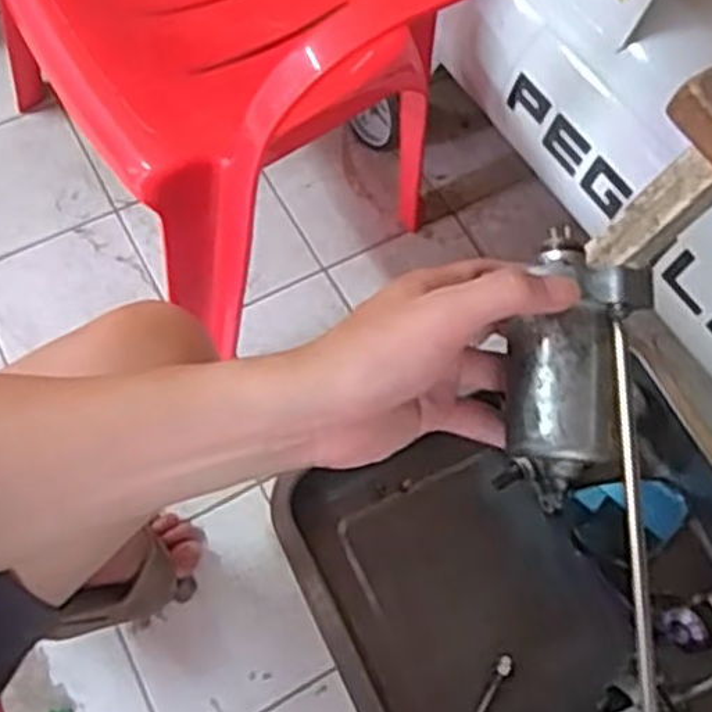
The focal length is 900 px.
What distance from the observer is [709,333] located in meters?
0.863

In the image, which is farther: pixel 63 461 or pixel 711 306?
pixel 711 306

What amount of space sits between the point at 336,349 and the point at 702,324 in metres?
0.571

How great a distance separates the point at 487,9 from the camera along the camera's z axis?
0.913 metres

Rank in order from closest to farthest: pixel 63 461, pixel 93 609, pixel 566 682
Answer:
pixel 63 461 → pixel 566 682 → pixel 93 609

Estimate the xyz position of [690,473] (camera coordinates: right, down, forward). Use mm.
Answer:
(226, 75, 664)

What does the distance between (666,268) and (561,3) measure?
0.883 feet

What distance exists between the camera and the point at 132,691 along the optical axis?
93.4 centimetres

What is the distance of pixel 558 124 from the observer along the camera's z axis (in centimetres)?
89.5

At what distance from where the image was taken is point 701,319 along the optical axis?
0.860 metres

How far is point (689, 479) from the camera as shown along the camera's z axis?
664mm

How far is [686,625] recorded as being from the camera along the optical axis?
23.38 inches

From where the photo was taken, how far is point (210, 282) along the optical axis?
80.3cm

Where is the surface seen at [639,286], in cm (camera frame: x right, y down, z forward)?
(12.4, -3.3, 41.2)

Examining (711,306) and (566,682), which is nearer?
(566,682)

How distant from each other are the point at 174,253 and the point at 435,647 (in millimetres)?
382

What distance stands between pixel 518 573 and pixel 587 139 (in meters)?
0.444

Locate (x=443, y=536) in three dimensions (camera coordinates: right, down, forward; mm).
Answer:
(56, 116, 637)

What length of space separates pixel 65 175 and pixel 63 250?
0.346 ft

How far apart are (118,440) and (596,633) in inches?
14.36

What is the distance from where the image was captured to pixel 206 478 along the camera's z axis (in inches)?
16.21

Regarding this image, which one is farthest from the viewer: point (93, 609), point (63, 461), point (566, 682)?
point (93, 609)
